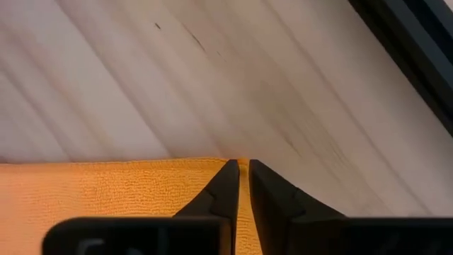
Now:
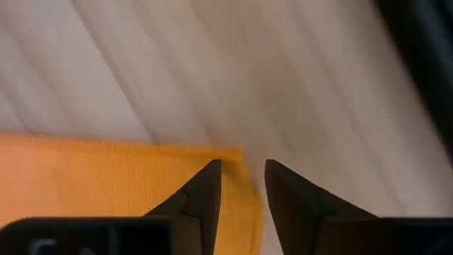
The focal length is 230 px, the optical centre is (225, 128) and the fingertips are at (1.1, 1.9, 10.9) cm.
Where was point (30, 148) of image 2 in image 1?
[73, 173]
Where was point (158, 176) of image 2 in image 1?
[178, 186]
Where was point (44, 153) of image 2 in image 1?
[83, 176]
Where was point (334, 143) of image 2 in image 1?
[339, 145]
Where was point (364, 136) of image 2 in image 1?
[368, 135]
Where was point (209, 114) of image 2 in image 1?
[219, 129]
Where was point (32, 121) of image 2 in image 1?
[72, 151]
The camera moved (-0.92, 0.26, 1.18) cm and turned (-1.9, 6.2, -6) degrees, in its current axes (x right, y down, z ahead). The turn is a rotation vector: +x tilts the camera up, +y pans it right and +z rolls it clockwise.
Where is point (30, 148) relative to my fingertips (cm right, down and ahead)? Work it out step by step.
Same point in image 1: (73, 173)
Lens distortion: small
Without the rotation = (73, 173) rotated by (1.9, -6.2, 6) degrees = (31, 150)
Parallax in y = 150 - 148 = 2 px, too small to triangulate
Estimated depth ≈ 12.3 cm
Right of the camera ≈ -10.6 cm
Down from the camera ≈ 1.1 cm
Offset = (right, down, depth) - fingertips = (-10.6, 1.1, 12.3) - (1.1, 1.9, 10.9) = (-11.7, -0.8, 1.4) cm
Is that point where the fingertips would close? no
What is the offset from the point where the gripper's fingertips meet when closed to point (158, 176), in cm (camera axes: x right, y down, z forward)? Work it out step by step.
Same point in image 1: (178, 186)
Lens distortion: small, but the parallax is too slight for a reliable depth
Estimated depth ≈ 12.3 cm
Right of the camera = (x - centre x) × depth / focal length = (158 - 225) × 12.3 / 230 = -3.6 cm
Down from the camera = (y - centre y) × depth / focal length = (176 - 128) × 12.3 / 230 = 2.6 cm
Offset = (right, down, depth) - fingertips = (-3.6, 2.6, 12.3) - (1.1, 1.9, 10.9) = (-4.7, 0.7, 1.4) cm
Is that point where the fingertips would close? maybe
